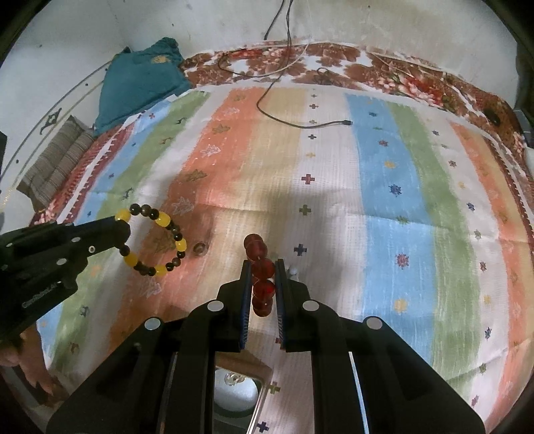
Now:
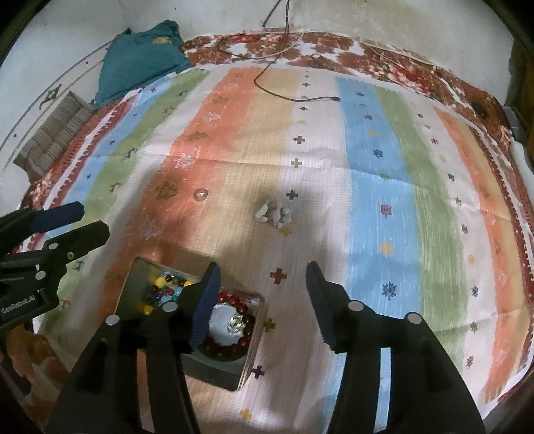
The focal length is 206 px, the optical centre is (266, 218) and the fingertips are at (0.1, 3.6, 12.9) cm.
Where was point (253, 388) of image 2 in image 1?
out of view
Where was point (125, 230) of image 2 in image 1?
[125, 285]
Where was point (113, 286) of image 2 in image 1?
[119, 340]
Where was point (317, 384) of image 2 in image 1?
out of view
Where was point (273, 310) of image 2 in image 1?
[277, 375]
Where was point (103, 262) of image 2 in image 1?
[107, 317]
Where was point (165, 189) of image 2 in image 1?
[164, 241]
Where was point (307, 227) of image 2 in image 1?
[316, 290]
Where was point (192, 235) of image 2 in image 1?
[193, 297]
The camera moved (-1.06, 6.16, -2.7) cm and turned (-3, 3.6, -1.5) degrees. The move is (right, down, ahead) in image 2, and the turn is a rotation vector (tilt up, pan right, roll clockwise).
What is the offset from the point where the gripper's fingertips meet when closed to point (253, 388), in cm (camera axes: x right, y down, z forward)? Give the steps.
Match in image 1: out of view, so can't triangulate
Depth ≈ 16.3 cm
Right of the camera ≈ -1.4 cm
Down from the camera ≈ 18.1 cm
Offset = (right, down, depth) - fingertips = (-1.4, 18.1, 16.3) - (0.1, 3.6, 12.9) = (-1.5, 14.5, 3.4) cm
Would the fingertips close on that exact spot? no
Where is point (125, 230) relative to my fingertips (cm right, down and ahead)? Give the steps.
Match in image 1: (125, 285)
Lens distortion: too large to triangulate
Depth ≈ 25.9 cm
Right of the camera ≈ -21.5 cm
Down from the camera ≈ 1.8 cm
Offset = (right, down, depth) - fingertips = (-21.5, 1.8, 25.9) - (0.1, 3.6, 12.9) = (-21.6, -1.8, 13.0) cm
Would the fingertips close on that exact spot? no
